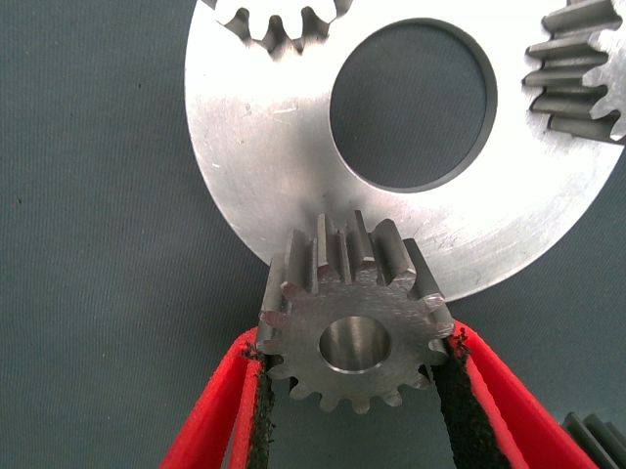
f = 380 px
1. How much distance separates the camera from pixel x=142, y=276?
Somewhere near 13.9 cm.
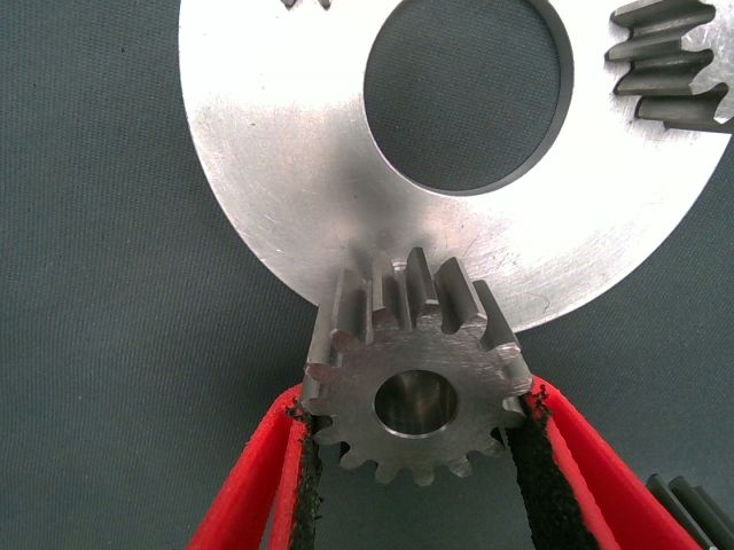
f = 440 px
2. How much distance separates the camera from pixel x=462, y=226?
Somewhere near 11.6 cm.
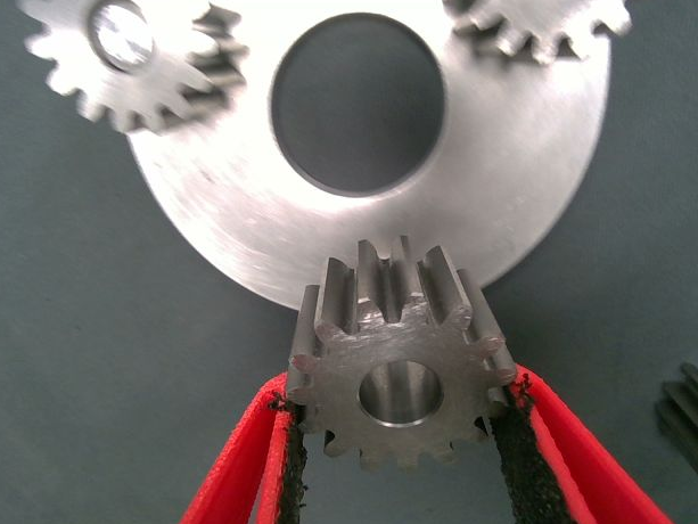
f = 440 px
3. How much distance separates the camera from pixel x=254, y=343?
Somewhere near 16.5 cm.
